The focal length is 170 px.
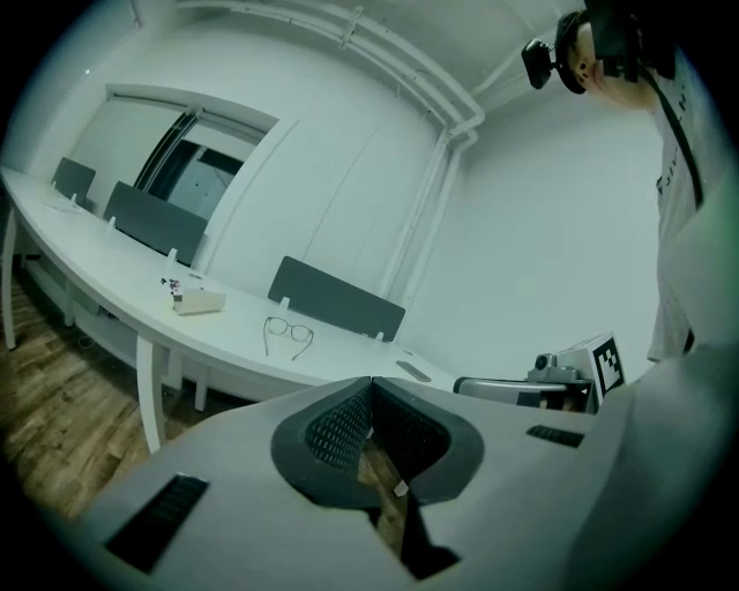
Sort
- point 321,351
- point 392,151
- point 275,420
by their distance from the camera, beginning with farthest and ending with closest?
point 392,151, point 321,351, point 275,420

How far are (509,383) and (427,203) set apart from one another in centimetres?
152.4

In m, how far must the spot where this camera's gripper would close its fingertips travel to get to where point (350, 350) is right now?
0.60

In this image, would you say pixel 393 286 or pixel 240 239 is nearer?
pixel 240 239

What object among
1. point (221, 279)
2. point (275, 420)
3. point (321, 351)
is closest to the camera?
point (275, 420)

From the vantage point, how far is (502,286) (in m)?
0.93

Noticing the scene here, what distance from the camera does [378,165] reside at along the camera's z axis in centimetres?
112.4

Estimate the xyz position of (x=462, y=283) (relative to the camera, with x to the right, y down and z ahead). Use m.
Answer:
(0.659, -0.073, 1.170)

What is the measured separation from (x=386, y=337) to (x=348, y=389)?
3.555 ft

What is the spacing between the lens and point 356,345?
0.79 metres

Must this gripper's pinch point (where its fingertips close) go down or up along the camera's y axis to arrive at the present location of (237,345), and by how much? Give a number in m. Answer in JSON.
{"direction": "down", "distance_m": 0.065}

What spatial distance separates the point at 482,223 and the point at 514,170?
0.63 metres

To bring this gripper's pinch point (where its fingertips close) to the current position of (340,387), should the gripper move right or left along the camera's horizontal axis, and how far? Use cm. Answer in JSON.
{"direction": "left", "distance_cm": 2.6}

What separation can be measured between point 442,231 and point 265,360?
156.3 cm

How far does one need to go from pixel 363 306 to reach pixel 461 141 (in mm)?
2067

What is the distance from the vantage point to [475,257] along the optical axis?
3.800ft

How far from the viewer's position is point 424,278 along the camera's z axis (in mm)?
1323

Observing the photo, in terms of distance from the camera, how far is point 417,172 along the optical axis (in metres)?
1.27

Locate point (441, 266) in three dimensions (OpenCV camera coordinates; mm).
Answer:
(590, -229, 1384)

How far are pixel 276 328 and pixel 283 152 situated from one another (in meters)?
1.07

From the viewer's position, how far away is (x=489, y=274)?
103.0cm

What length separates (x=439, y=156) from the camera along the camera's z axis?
129.7cm

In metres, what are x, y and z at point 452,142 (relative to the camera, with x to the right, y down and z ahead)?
(0.870, -1.621, 1.421)

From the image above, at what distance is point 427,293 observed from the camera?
135.0cm

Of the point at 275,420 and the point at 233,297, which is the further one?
the point at 233,297

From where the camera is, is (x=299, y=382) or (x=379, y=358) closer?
(x=299, y=382)

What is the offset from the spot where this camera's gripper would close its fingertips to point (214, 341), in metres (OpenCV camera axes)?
(-0.344, 0.049, 0.184)
